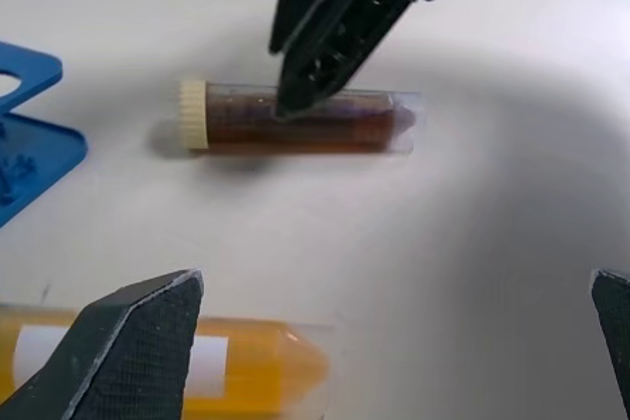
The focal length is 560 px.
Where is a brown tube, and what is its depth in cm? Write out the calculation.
Pixel: (227, 119)
Edge pixels: (181, 115), (407, 129)
Size in pixels = √((407 − 181)² + (129 − 115)²) = 226 px
Actual size ≈ 11.1 cm
Depth = focal length × actual size ÷ size in pixels = 560 × 11.1 ÷ 226 = 27.5 cm
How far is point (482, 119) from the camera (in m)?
0.318
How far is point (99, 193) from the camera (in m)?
0.243
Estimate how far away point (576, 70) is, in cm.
38.2
